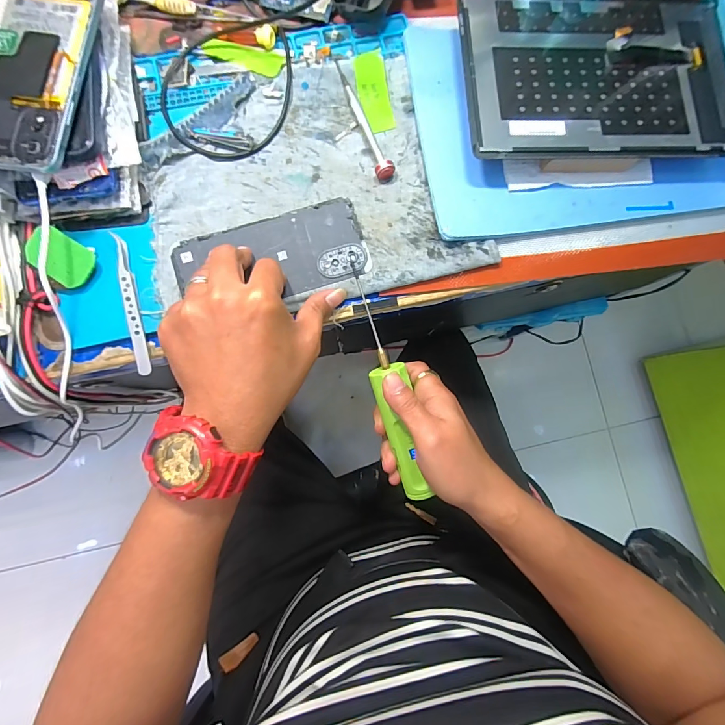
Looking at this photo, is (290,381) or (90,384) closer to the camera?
(290,381)

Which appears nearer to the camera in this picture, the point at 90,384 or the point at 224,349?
the point at 224,349

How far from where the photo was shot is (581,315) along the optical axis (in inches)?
22.16

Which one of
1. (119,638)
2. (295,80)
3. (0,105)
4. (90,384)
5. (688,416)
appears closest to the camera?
(119,638)

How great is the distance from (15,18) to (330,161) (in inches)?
9.72

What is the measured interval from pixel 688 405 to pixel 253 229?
1.164 metres

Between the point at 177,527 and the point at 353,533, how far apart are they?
32.0 centimetres

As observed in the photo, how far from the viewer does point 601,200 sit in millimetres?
329

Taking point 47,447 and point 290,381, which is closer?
point 290,381

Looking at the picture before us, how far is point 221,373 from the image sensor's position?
0.822ft

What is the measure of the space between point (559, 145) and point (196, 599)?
1.439 feet

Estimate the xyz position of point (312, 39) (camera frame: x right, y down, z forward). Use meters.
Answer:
(-0.046, -0.303, 0.340)

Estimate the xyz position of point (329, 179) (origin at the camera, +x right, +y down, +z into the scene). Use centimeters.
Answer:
(-2.9, -16.6, 33.4)

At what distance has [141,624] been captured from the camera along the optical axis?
9.92 inches

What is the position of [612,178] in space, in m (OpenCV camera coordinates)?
(0.233, -0.172, 0.329)

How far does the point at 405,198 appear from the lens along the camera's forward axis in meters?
0.330

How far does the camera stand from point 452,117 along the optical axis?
1.088ft

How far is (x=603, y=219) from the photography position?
12.93 inches

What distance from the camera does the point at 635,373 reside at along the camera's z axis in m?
1.120

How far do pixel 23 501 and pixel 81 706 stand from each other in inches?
48.93

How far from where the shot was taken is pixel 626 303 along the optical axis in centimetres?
112.5

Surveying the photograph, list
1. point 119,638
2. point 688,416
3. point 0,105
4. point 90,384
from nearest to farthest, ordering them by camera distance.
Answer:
point 119,638 → point 0,105 → point 90,384 → point 688,416

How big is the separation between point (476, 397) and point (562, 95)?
0.432 meters
